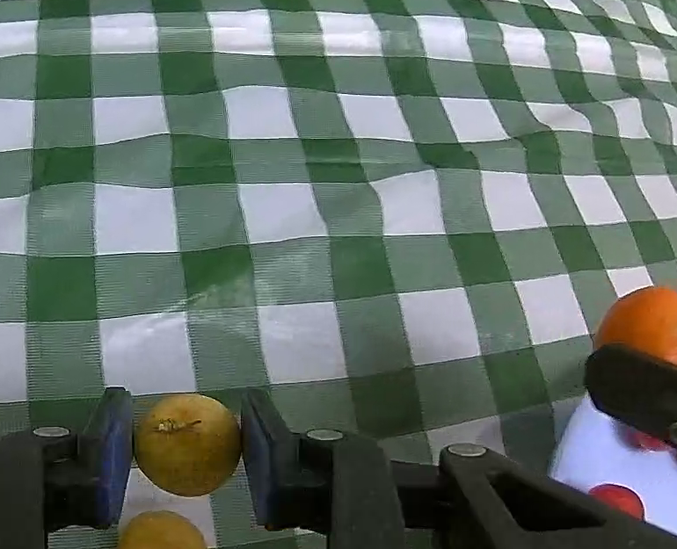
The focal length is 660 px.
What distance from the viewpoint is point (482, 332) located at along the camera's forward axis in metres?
0.29

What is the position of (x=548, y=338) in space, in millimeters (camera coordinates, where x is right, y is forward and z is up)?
(99, 294, -30)

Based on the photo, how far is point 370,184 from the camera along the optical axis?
30.3cm

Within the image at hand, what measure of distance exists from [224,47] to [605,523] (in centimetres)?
30.2

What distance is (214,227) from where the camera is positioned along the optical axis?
267mm

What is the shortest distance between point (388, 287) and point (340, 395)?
53mm

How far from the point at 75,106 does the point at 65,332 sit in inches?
4.57

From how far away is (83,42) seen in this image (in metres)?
0.30

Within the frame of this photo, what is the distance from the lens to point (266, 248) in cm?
27.0

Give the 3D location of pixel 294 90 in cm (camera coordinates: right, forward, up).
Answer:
(-2.1, 32.1, 9.2)

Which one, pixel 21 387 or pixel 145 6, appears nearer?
pixel 21 387

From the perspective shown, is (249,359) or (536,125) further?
(536,125)

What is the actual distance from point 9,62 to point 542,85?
0.31 meters

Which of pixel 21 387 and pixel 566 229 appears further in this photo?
pixel 566 229

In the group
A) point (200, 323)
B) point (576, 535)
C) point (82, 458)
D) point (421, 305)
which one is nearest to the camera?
point (576, 535)

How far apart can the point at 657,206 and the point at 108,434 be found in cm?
35.3

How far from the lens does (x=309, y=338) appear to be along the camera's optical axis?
0.854 feet

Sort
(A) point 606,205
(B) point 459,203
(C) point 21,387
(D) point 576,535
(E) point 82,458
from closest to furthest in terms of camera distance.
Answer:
(D) point 576,535 < (E) point 82,458 < (C) point 21,387 < (B) point 459,203 < (A) point 606,205

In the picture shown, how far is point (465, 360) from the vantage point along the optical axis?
277 millimetres

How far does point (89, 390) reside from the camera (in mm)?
218

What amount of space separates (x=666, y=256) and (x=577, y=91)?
0.12 meters

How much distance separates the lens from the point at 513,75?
0.38 meters

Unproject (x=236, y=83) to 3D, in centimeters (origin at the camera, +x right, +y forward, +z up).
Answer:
(-4.9, 31.2, 9.5)
